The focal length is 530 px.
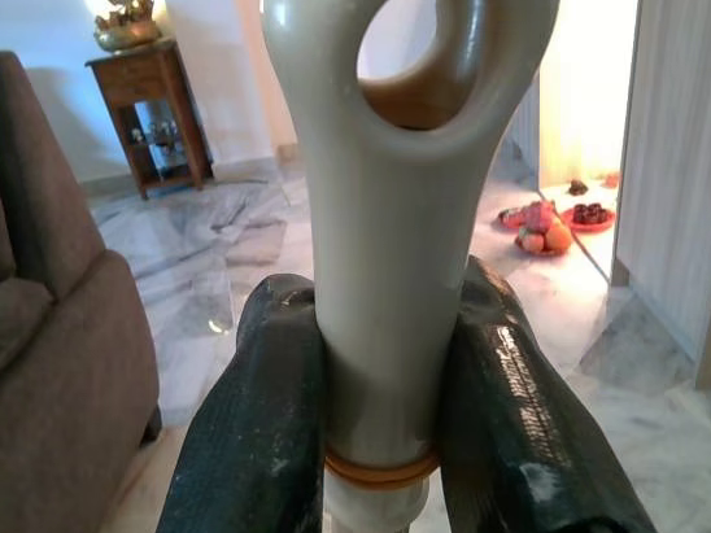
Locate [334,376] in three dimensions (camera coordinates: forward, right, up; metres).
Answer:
(0.079, -0.003, -0.016)

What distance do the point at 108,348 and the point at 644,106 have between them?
117.3 cm

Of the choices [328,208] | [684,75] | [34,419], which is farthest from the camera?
[684,75]

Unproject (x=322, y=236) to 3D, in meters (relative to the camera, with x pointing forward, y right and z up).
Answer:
(0.070, -0.004, 0.004)

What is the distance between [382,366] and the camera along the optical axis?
0.074 m

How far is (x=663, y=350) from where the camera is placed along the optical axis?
1191 mm

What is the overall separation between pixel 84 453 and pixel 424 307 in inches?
37.16

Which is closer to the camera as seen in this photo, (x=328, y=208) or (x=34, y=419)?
(x=328, y=208)

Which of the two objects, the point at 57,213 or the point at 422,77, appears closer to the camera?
the point at 422,77

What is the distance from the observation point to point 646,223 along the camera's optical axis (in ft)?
3.935

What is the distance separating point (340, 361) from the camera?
0.076 m

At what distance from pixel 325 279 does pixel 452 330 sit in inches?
0.78

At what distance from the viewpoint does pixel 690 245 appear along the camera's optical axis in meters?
1.027

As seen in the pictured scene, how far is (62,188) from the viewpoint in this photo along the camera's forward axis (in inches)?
35.92

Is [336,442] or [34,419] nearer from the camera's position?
[336,442]

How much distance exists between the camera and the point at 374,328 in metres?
0.071

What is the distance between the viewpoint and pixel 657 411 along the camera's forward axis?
3.436ft

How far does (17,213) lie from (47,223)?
4.6 cm

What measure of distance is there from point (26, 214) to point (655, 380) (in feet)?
4.051

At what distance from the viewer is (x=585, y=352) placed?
1225mm

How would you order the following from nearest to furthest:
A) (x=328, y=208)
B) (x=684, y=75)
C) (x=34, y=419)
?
1. (x=328, y=208)
2. (x=34, y=419)
3. (x=684, y=75)

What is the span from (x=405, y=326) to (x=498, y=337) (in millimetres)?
15

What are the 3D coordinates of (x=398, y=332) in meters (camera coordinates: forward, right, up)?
(0.071, 0.006, -0.009)
